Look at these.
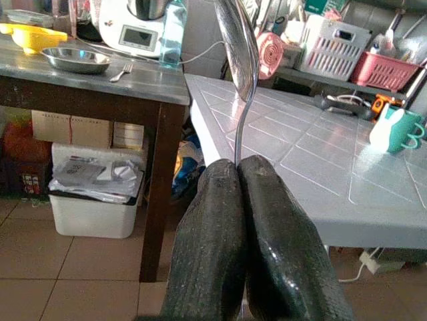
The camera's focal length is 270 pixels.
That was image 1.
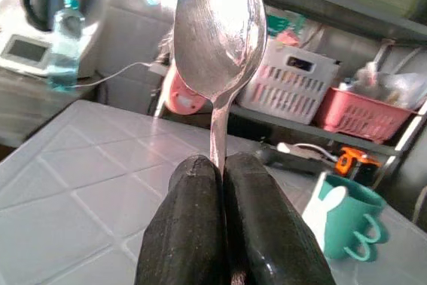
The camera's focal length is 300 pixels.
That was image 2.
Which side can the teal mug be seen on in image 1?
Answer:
right
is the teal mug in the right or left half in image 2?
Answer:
right
